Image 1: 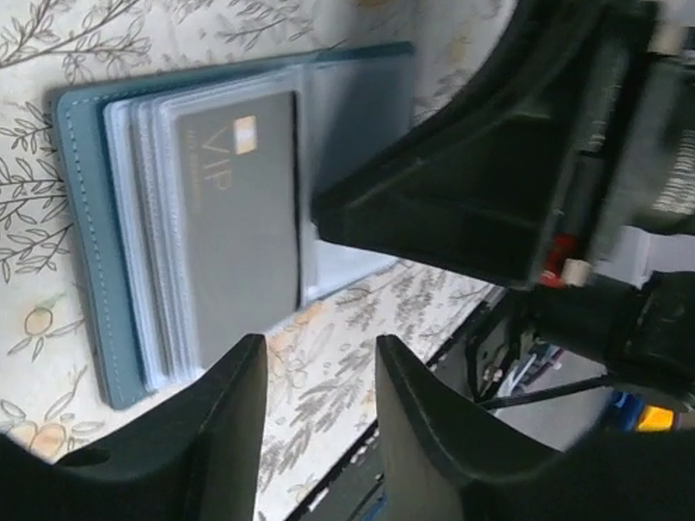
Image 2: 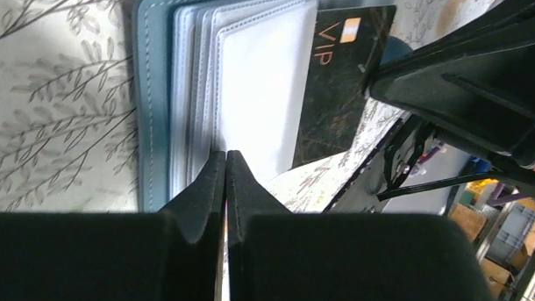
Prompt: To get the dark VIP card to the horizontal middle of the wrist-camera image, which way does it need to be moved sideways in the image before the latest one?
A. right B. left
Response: A

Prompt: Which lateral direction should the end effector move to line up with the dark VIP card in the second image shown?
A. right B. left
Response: A

